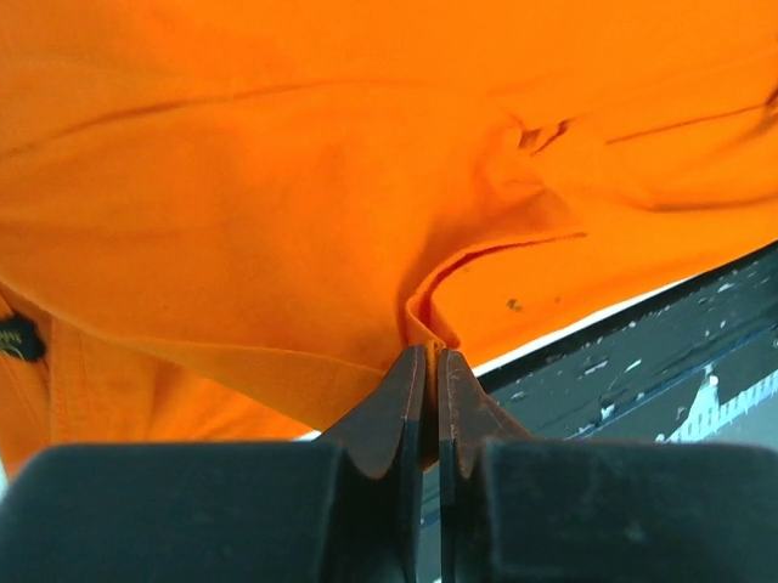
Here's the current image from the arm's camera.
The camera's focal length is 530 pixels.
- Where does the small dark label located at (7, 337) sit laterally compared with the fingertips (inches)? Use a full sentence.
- In the left-right direction, the small dark label located at (7, 337) is displaced from the claw by 5.4 in left.
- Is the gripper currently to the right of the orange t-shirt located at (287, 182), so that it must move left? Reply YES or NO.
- YES
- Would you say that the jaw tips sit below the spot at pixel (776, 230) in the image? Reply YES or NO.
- YES.
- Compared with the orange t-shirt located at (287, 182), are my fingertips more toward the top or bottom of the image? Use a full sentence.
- The fingertips are closer to the bottom edge than the orange t-shirt located at (287, 182).
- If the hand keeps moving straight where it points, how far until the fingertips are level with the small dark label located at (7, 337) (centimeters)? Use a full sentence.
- In the pointing direction, the distance still to close between the jaws and the small dark label located at (7, 337) is 1.6 cm.
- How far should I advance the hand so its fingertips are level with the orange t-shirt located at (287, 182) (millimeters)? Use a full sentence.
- For the fingertips to be even with the orange t-shirt located at (287, 182), the arm must advance 82 mm.
